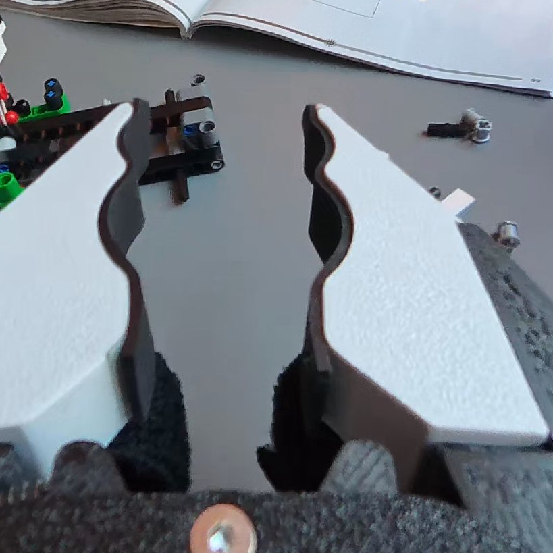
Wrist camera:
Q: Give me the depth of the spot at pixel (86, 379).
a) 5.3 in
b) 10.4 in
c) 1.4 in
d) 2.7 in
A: d
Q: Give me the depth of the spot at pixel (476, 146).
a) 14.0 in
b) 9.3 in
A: b
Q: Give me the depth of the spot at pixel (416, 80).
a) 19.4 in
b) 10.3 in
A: b
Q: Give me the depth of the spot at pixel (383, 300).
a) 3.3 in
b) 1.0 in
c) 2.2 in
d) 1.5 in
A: a
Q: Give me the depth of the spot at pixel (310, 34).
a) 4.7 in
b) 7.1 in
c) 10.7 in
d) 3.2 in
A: c
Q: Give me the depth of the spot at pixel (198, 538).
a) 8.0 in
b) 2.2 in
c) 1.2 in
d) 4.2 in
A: b
